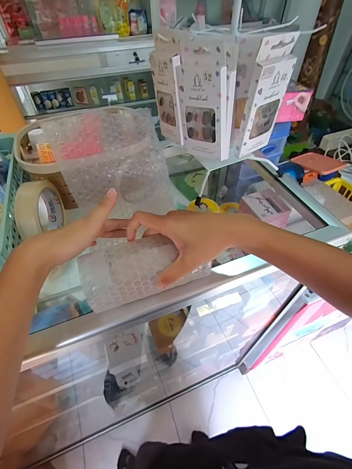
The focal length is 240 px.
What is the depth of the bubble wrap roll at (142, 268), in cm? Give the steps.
Edge pixels: (88, 304), (211, 263)
Real span ≈ 16.5 cm
Apparent span = sqrt((211 - 88)^2 + (304 - 263)^2) = 130 px
Distance from the camera = focal length * real span / apparent span = 240 * 16.5 / 130 = 30.5 cm
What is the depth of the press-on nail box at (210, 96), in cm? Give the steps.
Edge pixels: (210, 35), (200, 157)
Real span ≈ 16.8 cm
Apparent span = sqrt((210 - 200)^2 + (157 - 35)^2) = 122 px
Distance from the camera = focal length * real span / apparent span = 240 * 16.8 / 122 = 33.0 cm
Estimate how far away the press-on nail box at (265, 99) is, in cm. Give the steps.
Edge pixels: (257, 29), (250, 153)
Real span ≈ 16.6 cm
Apparent span = sqrt((257 - 250)^2 + (153 - 29)^2) = 124 px
Distance from the camera = focal length * real span / apparent span = 240 * 16.6 / 124 = 32.1 cm
